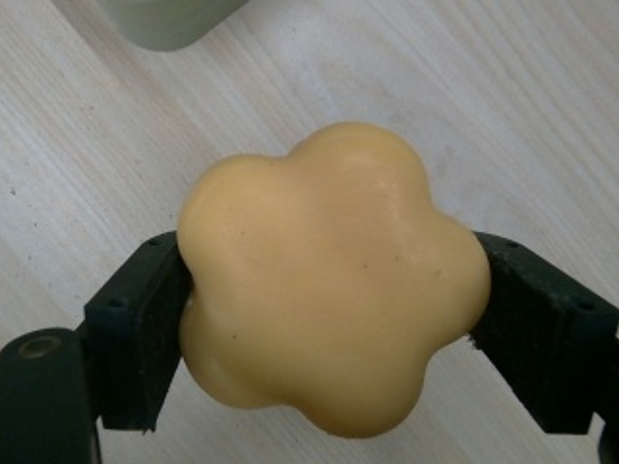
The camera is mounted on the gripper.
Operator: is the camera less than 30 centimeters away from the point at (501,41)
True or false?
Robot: True
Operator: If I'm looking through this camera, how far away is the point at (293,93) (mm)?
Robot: Around 162 millimeters.
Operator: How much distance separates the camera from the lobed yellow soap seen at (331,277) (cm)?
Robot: Around 7.4 centimeters.
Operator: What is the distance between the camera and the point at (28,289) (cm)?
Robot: It's about 15.0 centimeters away.
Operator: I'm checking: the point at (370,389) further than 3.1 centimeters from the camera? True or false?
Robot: True
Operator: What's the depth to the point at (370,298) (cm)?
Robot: Its depth is about 7.4 centimeters.
